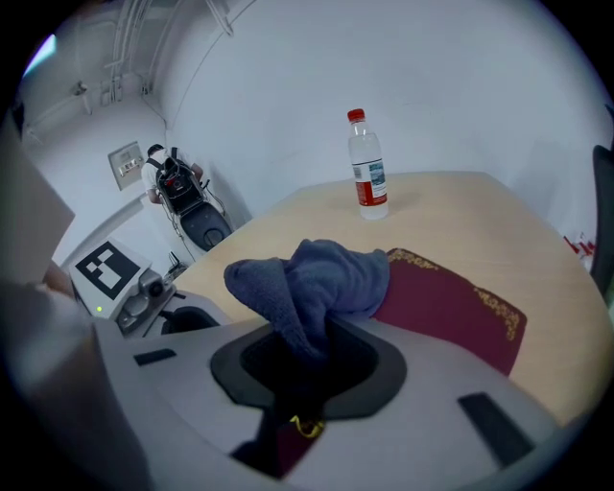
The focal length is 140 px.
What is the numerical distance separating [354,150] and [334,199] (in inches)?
10.15

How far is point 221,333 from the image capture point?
61 millimetres

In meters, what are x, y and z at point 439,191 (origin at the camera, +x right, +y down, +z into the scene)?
(0.379, -0.154, 0.330)

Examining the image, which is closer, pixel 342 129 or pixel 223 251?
pixel 223 251

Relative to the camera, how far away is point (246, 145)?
2.950ft

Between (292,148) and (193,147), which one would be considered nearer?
(292,148)

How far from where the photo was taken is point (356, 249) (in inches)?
9.91

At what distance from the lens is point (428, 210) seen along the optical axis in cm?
27.4

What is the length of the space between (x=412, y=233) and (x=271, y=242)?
0.327 m

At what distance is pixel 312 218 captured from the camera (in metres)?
0.430

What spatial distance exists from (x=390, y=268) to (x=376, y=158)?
8.49 inches

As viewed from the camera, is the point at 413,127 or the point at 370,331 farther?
the point at 413,127

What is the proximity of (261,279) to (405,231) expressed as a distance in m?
0.268

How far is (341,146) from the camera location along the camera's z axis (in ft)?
2.113

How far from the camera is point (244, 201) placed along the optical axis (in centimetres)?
126.8

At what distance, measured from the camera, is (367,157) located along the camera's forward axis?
23.9 centimetres

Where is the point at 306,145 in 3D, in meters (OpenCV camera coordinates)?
(-0.027, -0.550, 0.719)
